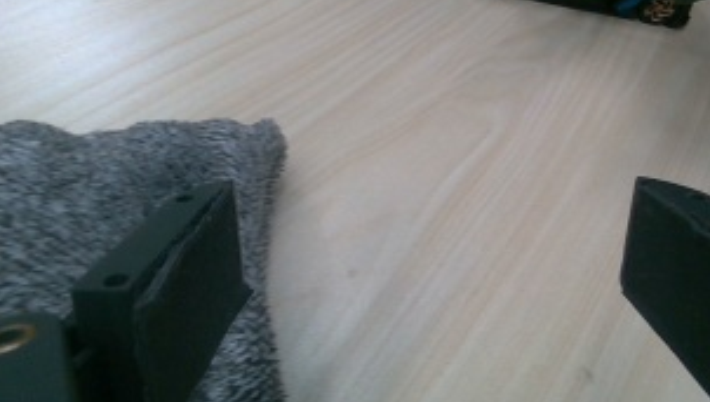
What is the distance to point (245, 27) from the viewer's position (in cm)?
25.5

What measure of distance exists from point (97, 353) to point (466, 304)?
136mm

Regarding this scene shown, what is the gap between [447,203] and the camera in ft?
0.674

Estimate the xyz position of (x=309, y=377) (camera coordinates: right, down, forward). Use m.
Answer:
(-0.014, 0.054, 0.161)

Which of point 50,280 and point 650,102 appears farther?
point 650,102

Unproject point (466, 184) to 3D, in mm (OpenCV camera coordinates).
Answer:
(47, -7, 212)

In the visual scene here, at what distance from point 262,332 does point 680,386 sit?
5.66 inches

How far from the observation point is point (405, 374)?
0.165 m

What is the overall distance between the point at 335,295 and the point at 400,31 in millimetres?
155

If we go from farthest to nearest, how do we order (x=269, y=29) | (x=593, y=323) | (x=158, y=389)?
1. (x=269, y=29)
2. (x=593, y=323)
3. (x=158, y=389)

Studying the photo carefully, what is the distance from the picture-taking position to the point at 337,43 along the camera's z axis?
255 millimetres

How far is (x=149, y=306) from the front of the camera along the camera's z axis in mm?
68

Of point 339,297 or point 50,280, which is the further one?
point 339,297

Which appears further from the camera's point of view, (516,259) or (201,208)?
(516,259)

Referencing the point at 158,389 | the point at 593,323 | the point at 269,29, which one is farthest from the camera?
the point at 269,29

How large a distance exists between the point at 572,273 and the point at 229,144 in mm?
135

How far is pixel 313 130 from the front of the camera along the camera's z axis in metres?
0.219

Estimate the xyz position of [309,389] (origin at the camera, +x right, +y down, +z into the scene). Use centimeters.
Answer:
(-1.4, 5.7, 16.0)

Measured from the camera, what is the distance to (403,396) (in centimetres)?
16.1

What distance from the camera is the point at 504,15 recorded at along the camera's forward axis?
28.8 centimetres

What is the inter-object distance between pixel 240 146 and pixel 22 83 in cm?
11.8

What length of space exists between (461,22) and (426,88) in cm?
6.3

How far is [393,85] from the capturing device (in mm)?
242
